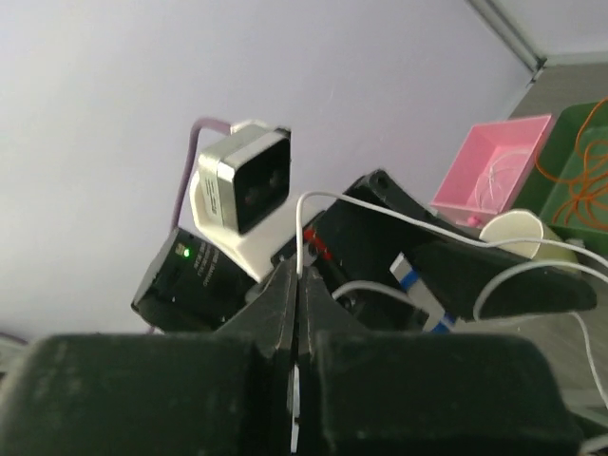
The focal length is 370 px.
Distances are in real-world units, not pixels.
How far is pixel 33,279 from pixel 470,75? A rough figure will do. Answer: ~36 inches.
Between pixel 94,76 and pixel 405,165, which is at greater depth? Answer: Pixel 405,165.
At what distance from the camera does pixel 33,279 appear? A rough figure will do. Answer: ~26 inches.
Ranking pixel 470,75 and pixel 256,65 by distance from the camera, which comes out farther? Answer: Pixel 470,75.
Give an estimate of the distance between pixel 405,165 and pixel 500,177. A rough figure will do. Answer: ~7 inches.
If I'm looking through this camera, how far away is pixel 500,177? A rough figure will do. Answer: ~25 inches.
